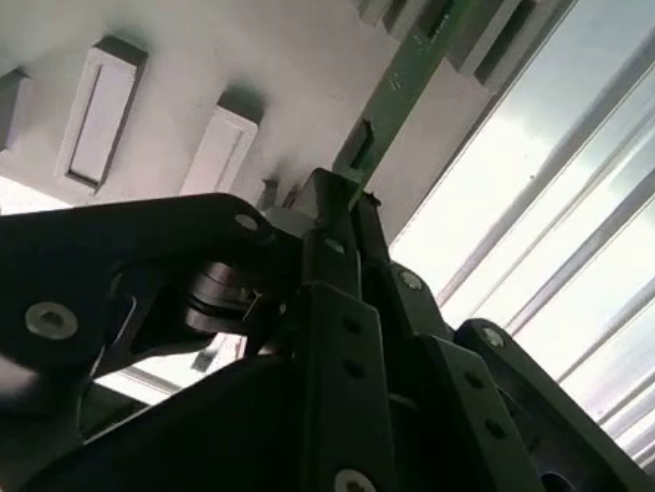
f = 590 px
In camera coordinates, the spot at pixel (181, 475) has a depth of 7 cm.
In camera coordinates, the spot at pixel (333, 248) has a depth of 13 cm.
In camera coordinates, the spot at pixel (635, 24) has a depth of 21 cm.
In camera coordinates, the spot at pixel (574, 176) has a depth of 24 cm.
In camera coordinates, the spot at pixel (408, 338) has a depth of 11 cm.
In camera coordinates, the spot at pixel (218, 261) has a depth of 11 cm.
